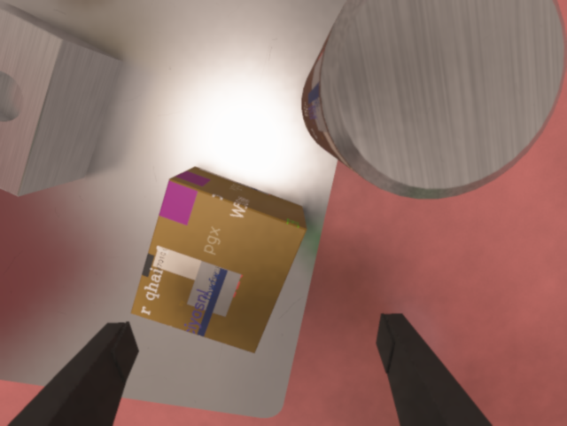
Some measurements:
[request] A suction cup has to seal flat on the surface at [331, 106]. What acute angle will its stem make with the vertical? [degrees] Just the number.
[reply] 45
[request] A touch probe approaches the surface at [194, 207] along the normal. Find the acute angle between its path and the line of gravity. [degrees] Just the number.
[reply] 0
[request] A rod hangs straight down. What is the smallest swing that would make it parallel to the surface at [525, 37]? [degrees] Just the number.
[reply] 90
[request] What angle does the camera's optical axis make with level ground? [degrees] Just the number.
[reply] 74
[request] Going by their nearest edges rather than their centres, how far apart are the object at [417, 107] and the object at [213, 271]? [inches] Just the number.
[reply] 1.5
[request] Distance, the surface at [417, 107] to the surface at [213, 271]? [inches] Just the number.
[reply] 5.2
